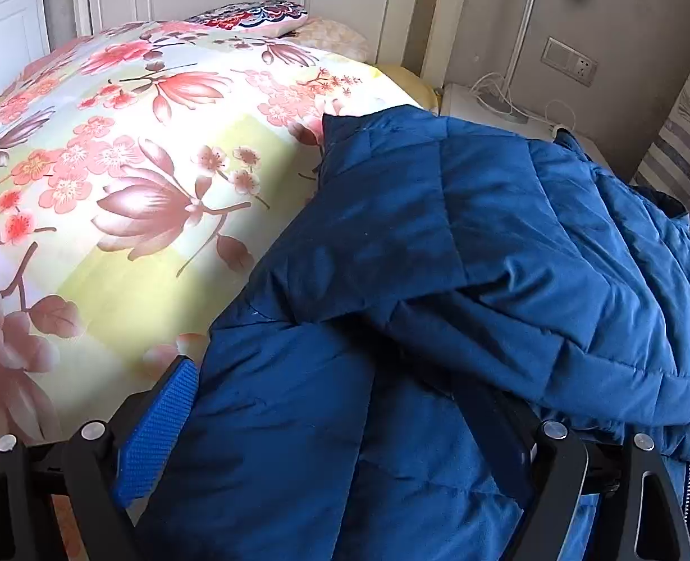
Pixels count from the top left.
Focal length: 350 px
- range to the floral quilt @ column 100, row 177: 13.8 cm
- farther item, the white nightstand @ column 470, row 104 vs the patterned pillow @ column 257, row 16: The white nightstand
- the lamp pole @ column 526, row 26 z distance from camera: 64.3 cm
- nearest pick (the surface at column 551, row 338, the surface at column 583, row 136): The surface at column 551, row 338
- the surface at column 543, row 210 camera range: 11.6 cm
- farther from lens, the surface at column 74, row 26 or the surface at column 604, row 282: The surface at column 74, row 26
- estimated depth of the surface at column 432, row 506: 9.4 cm
